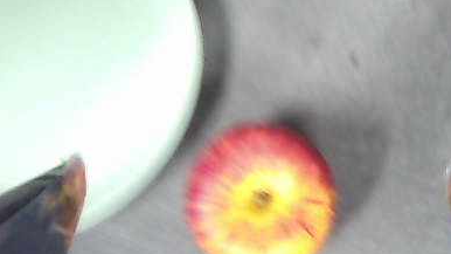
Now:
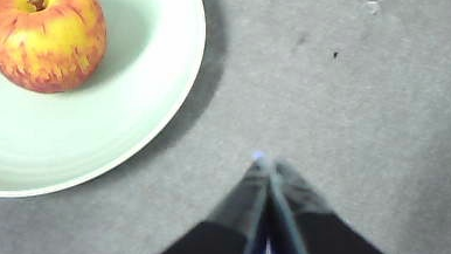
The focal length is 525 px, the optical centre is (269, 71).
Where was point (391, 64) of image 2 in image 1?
[421, 72]
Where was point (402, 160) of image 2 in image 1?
[428, 193]
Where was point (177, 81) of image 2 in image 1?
[173, 105]
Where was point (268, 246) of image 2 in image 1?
on the gripper
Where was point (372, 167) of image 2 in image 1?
[392, 201]
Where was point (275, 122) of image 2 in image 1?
hidden
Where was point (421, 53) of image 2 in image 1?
out of view
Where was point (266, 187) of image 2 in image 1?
on the gripper
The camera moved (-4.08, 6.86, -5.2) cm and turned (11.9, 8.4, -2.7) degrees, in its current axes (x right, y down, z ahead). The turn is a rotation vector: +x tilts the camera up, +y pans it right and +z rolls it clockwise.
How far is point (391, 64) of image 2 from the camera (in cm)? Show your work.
In image 1: (421, 72)
Lens distortion: small
Without the rotation = (421, 72) rotated by (-11.9, -8.4, 2.7) degrees = (340, 186)
Disparity in y = 186 - 64 = 122 px
Pixels from centre = 186 - 71 = 115 px
Depth = (focal length * move down - pixels from centre * move ahead) / disparity = (525 * 6.86 - 115 * (-5.2)) / 122 = (3601.5 - (-598)) / 122 = 4199.5 / 122 = 34.4 cm
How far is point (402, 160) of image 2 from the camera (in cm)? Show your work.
In image 1: (428, 193)
Lens distortion: small
Without the rotation = (428, 193) rotated by (-11.9, -8.4, 2.7) degrees = (347, 315)
Disparity in y = 315 - 160 = 155 px
Pixels from centre = 315 - 71 = 244 px
Depth = (focal length * move down - pixels from centre * move ahead) / disparity = (525 * 6.86 - 244 * (-5.2)) / 155 = (3601.5 - (-1268.8)) / 155 = 4870.3 / 155 = 31.4 cm
